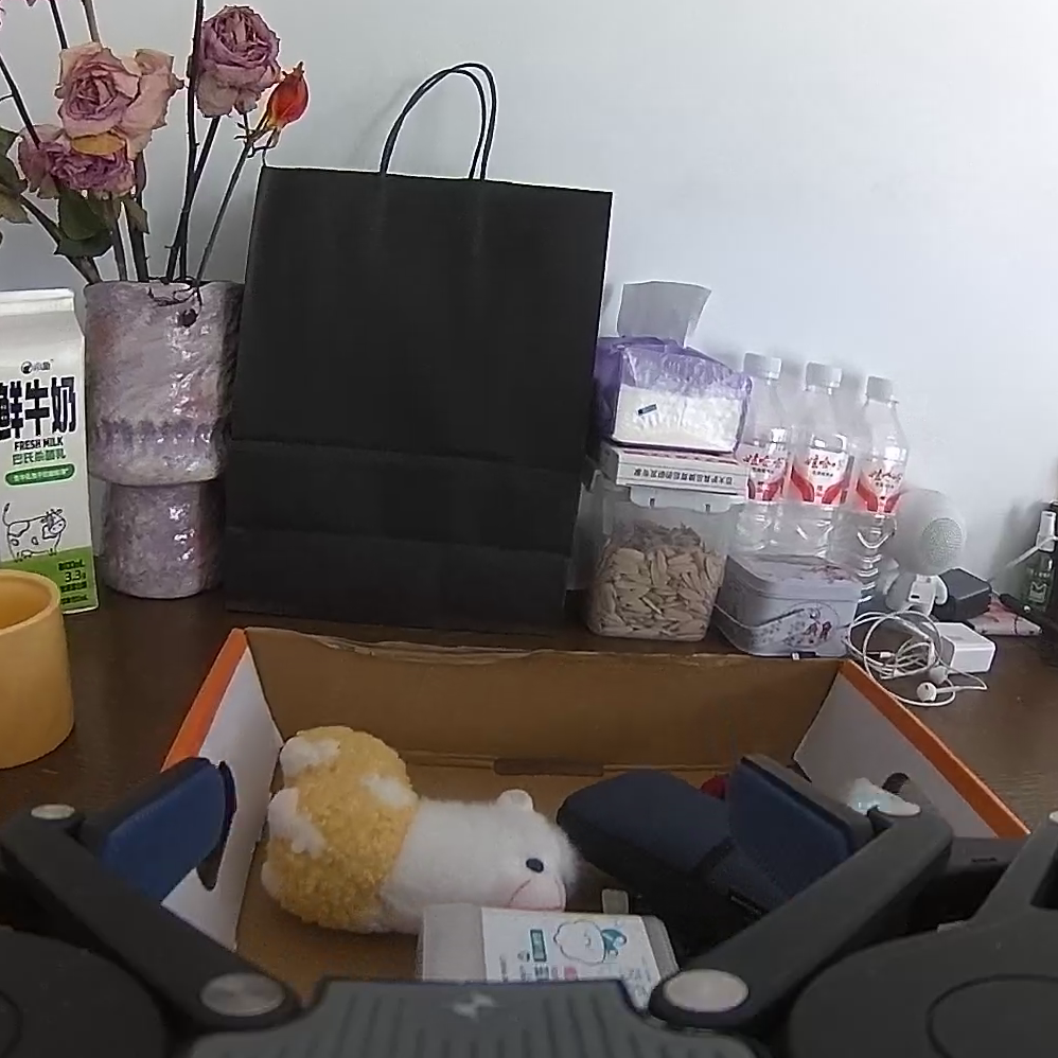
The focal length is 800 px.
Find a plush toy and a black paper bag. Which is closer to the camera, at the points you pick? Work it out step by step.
Plush toy: pixel (360, 853), depth ≈ 26.3 cm
Black paper bag: pixel (419, 322), depth ≈ 53.2 cm
Depths: 26.3 < 53.2
Closer: plush toy
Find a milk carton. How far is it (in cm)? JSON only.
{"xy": [36, 385], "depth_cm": 47.0}
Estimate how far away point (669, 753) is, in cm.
41.6
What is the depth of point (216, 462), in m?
0.561
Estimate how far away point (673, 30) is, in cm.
55.9
